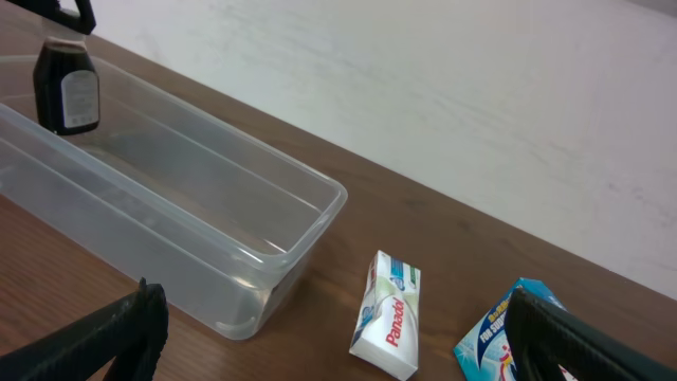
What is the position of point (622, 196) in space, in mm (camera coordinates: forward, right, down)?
(535, 453, 11)

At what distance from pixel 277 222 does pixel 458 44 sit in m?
0.393

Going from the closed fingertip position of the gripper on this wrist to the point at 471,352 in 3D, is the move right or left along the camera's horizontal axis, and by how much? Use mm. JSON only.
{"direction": "right", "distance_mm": 120}

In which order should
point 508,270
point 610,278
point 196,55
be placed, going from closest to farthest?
1. point 508,270
2. point 610,278
3. point 196,55

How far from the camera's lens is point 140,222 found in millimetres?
234

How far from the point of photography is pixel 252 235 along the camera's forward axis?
1.189 feet

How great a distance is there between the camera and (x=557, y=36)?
1.576ft

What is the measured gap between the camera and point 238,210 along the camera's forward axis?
36.1cm

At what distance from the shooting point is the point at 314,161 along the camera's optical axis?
0.555m

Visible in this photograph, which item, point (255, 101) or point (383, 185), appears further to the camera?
point (255, 101)

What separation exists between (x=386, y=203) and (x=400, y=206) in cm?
2.3

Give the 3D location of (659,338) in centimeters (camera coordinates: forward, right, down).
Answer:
(45.8, 43.5, 20.0)

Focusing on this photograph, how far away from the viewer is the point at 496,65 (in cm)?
51.6

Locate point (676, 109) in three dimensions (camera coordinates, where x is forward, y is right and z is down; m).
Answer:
(0.475, 0.476, -0.111)

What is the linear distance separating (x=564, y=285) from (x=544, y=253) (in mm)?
75

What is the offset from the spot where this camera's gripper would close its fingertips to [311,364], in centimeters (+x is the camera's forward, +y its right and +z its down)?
(16.8, -1.8, 10.0)

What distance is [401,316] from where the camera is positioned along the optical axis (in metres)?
0.290

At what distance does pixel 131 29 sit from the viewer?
67.4 cm

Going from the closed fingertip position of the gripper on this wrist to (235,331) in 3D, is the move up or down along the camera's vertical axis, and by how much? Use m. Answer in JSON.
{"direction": "down", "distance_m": 0.071}

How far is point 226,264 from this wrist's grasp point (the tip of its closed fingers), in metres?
0.140

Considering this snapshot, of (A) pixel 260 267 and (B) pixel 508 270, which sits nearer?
(A) pixel 260 267

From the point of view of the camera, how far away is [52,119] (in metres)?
0.317

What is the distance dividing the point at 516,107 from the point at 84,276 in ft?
1.900

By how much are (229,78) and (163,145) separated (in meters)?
0.331

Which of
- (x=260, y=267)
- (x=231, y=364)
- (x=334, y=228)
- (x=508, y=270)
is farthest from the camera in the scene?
(x=508, y=270)

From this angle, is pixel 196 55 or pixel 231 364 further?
pixel 196 55

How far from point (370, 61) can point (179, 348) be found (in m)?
0.489
